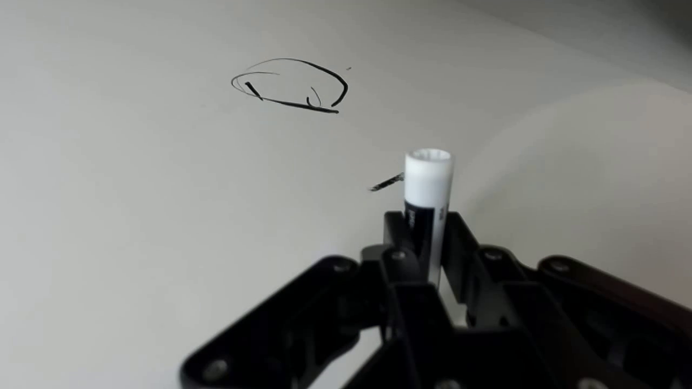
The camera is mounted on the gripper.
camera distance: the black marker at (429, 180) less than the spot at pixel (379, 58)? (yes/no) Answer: Yes.
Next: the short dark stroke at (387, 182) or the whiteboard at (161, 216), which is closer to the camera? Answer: The nearer one is the whiteboard.
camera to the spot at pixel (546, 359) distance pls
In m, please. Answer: About 0.077m.
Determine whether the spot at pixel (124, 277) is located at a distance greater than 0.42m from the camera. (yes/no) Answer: No.
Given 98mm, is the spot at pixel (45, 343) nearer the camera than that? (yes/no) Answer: No.
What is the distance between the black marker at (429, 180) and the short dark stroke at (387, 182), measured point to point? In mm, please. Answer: My estimate is 139mm.
